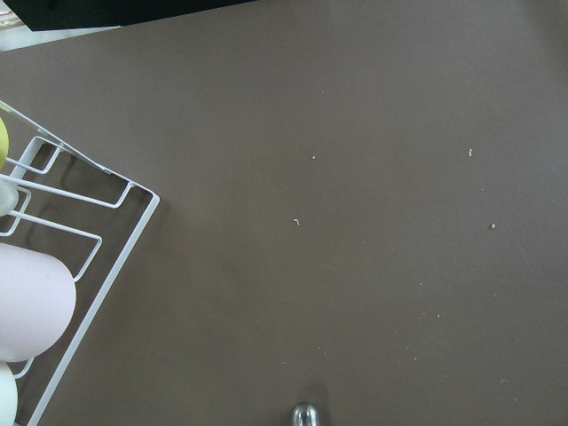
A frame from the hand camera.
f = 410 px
does the spot at (518, 152) exceed 20 inches in distance from the camera
Return a boolean. False
Which one's nearer, the spot at (347, 344) or the spot at (188, 34)? The spot at (347, 344)
How much distance separates the camera from the spot at (392, 82)? Give it in inches. 15.9 inches
